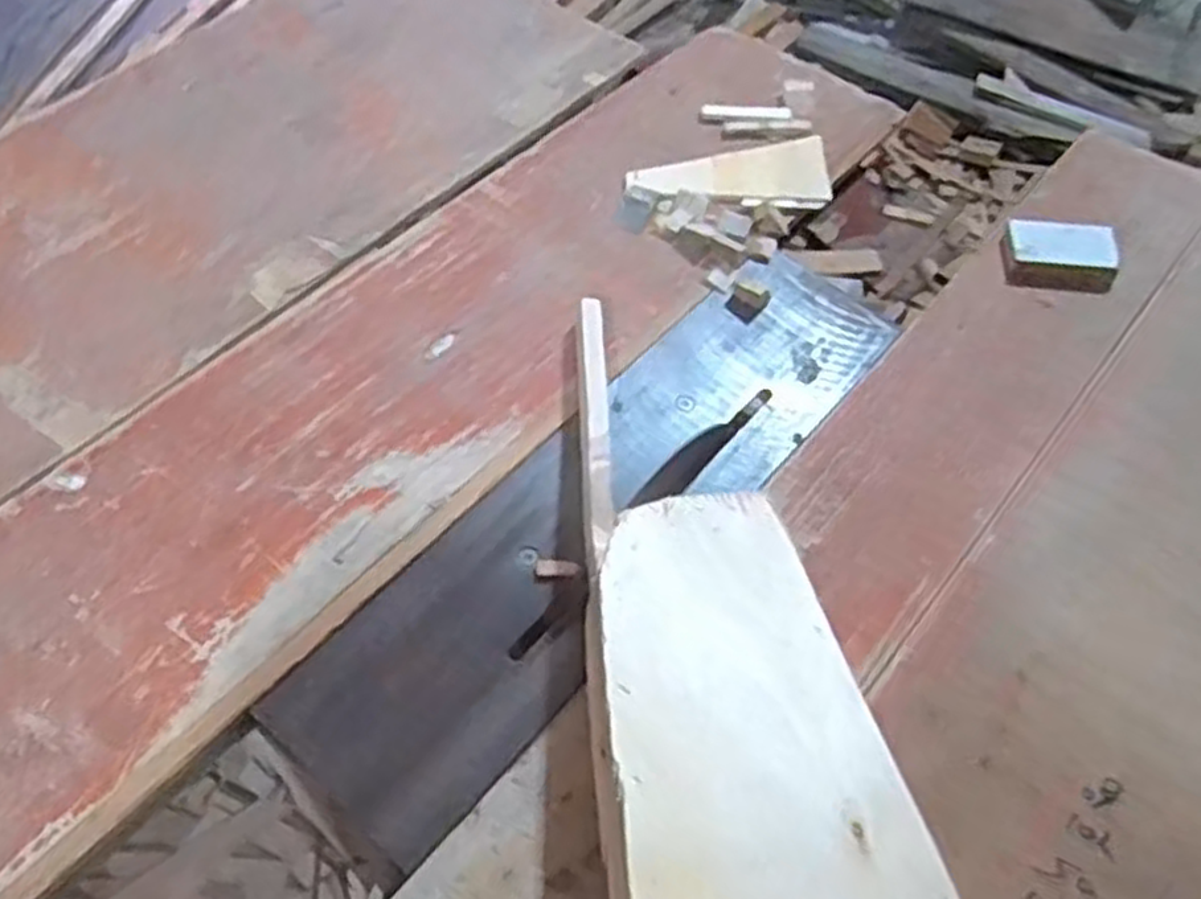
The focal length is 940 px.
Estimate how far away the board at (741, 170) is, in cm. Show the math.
Endpoints: (624, 191), (824, 151)
Real size ≈ 20.3 cm
Size in pixels = √((824 - 624)² + (191 - 151)²) = 204 px
Distance = focal length · real size / size in pixels = 940 · 20.3 / 204 = 93.5 cm
